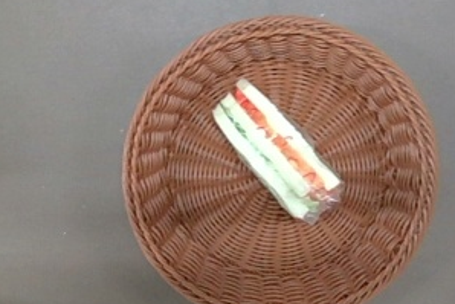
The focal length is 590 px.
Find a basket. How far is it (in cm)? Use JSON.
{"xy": [171, 223], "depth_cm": 60.0}
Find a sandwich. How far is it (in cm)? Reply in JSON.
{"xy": [278, 148], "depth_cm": 50.6}
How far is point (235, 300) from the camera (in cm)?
59.4
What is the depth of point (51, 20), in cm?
58.3
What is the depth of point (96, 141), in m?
0.604
